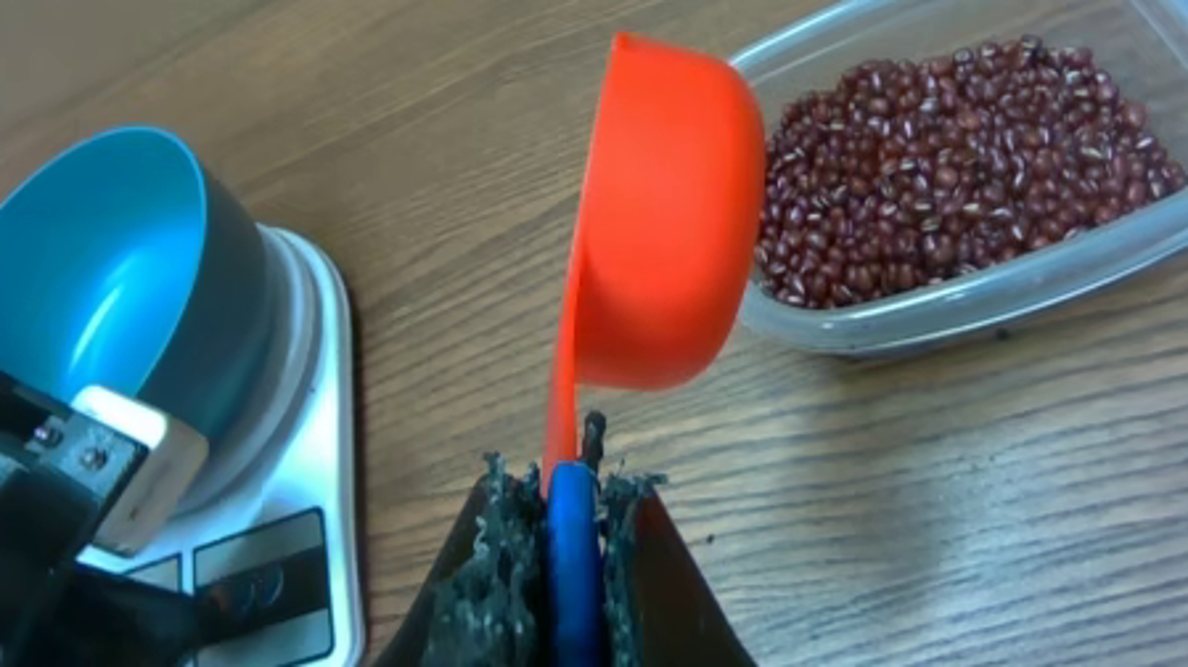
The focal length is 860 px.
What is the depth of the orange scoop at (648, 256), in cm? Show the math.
True size ≈ 2.7 cm
Edges: (575, 244), (747, 273)
Apparent size = sqrt((747 - 575)^2 + (273 - 244)^2) = 174 px
Depth = focal length * true size / apparent size = 860 * 2.7 / 174 = 13.3 cm
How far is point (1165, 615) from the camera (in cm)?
24.2
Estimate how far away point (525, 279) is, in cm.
39.0
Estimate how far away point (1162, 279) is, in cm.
28.4
